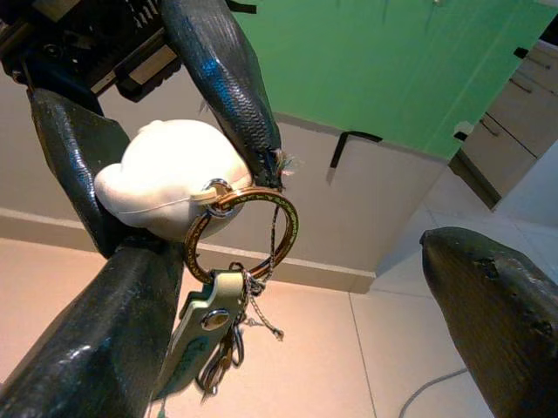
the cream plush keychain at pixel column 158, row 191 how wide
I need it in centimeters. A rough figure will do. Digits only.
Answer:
3
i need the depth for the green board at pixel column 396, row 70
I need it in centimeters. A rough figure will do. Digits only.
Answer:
73
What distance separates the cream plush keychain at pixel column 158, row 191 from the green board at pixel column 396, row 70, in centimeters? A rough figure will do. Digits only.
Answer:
76
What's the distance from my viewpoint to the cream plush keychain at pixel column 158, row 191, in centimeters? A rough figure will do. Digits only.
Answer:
8
